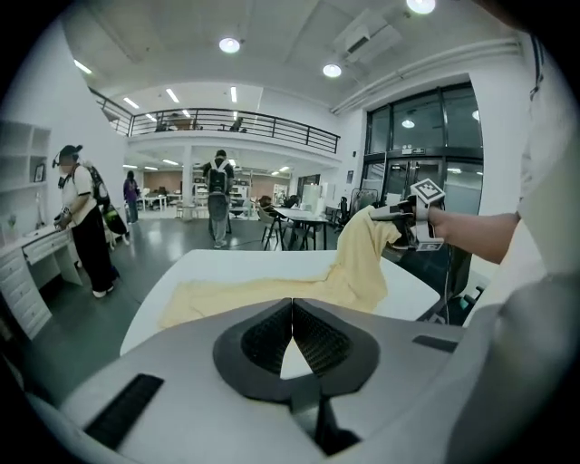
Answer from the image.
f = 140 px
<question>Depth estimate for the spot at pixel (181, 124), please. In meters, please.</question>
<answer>~3.22 m.</answer>
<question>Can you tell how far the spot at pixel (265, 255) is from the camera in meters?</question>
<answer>~0.72 m.</answer>
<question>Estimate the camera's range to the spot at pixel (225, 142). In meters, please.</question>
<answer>~3.74 m.</answer>
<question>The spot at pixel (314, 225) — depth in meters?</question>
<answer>~2.12 m.</answer>
